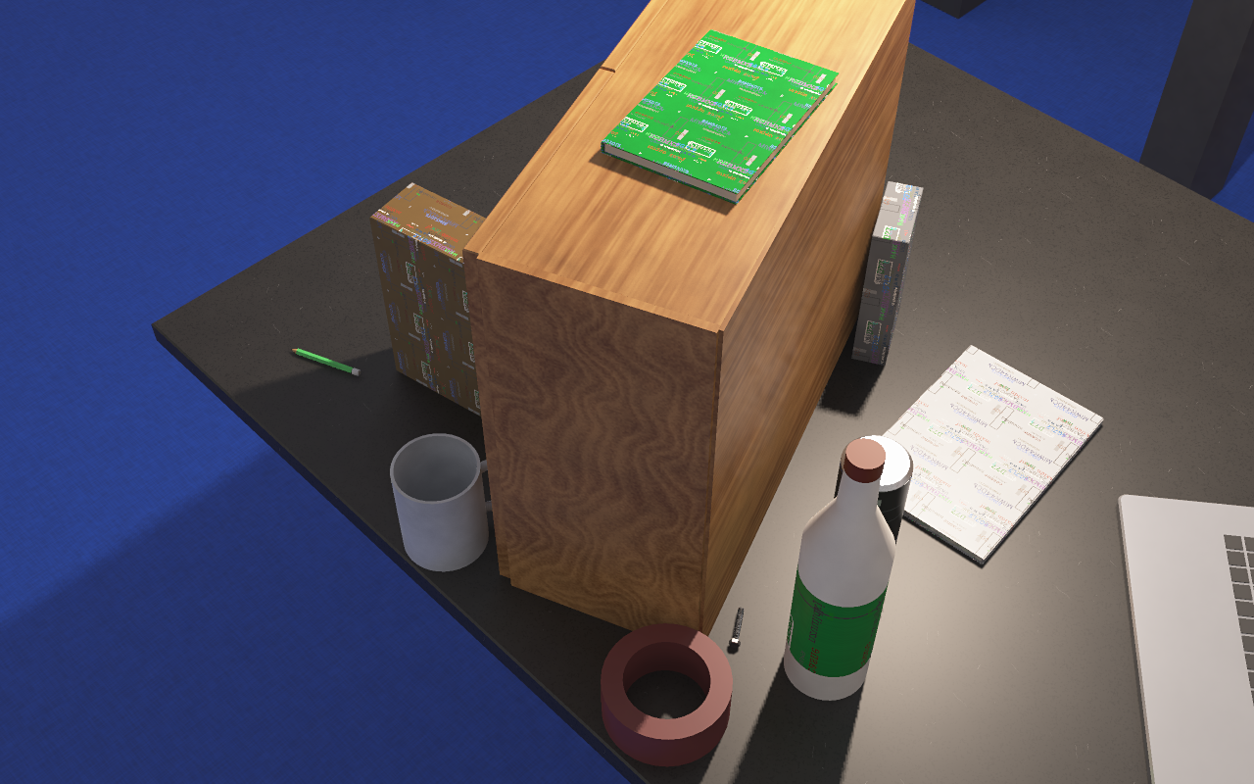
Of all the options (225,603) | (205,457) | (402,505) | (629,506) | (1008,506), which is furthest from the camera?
(205,457)

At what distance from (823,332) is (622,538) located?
323 mm

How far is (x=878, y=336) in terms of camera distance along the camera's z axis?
5.018 feet

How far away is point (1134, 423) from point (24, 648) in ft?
5.927

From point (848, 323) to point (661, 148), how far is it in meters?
0.499

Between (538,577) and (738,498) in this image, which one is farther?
(538,577)

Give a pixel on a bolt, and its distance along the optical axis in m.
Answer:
(737, 629), 1.330 m

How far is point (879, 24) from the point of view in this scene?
125.1 centimetres

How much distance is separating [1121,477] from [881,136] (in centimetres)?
42.4

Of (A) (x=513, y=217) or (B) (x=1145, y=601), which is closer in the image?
(A) (x=513, y=217)

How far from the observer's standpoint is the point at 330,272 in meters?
1.655

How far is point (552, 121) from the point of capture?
1.840 meters

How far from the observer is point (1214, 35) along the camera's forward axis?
2743mm

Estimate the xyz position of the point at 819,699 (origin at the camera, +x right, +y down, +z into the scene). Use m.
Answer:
(0.172, 0.274, 1.290)

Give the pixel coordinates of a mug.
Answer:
[443, 522]

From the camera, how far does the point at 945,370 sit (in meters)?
1.541

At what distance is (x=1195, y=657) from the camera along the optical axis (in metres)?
1.305

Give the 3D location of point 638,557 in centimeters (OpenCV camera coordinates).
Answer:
(1.0, 14.2, 124.6)

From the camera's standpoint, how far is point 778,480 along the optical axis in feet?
4.712
